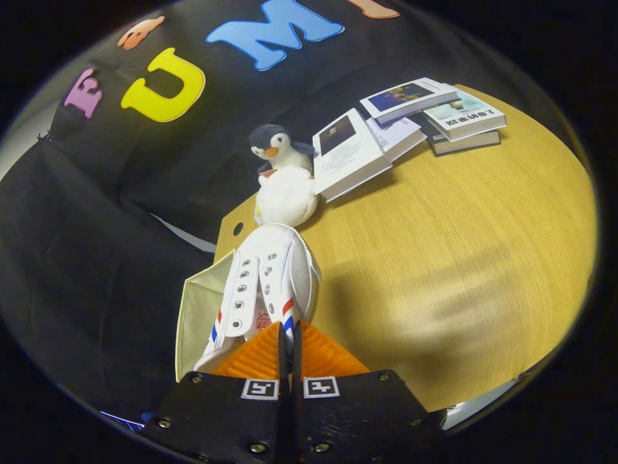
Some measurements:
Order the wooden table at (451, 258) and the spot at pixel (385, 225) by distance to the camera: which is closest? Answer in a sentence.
That would be the wooden table at (451, 258).
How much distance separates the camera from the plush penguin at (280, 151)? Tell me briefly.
49.0 cm from the camera.
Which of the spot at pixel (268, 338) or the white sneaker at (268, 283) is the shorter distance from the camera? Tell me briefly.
The spot at pixel (268, 338), it seems.
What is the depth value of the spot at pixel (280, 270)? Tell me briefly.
About 15.3 cm.
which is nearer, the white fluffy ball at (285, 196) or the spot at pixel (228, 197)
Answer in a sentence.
The white fluffy ball at (285, 196) is closest.
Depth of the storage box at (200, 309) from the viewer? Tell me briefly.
About 38.4 cm from the camera.
